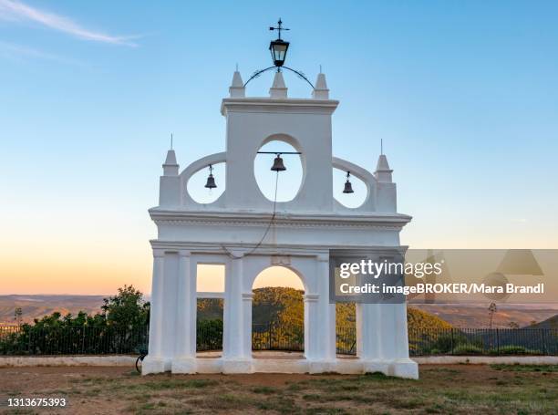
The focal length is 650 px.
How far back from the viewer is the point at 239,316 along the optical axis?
1736 centimetres

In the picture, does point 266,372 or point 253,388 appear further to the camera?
point 266,372

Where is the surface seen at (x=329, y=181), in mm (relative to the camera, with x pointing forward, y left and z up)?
(18250, -1420, 717)

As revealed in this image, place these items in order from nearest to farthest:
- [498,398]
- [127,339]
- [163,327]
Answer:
[498,398], [163,327], [127,339]

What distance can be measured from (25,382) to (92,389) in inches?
104

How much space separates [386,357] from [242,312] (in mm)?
4073

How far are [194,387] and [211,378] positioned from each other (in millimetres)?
1451

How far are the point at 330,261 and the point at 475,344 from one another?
953cm

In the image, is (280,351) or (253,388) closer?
(253,388)

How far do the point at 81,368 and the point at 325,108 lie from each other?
1087 cm

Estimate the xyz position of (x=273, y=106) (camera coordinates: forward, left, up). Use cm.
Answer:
(1833, 14, 285)

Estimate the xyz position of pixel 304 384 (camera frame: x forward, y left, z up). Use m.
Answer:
(15.34, -0.59, -4.17)

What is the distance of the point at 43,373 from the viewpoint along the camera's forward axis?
18.1 m

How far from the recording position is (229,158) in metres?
18.2

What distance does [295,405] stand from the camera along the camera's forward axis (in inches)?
493

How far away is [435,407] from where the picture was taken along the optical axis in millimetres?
12273

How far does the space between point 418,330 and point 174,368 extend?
10.8 m

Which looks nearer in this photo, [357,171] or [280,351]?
[357,171]

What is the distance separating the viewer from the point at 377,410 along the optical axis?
39.0 ft

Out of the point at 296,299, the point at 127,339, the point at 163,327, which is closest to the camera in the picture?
the point at 163,327

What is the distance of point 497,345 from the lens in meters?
24.3

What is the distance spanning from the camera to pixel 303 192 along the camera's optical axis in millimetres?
18172

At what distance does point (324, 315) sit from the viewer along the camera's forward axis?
17.6m
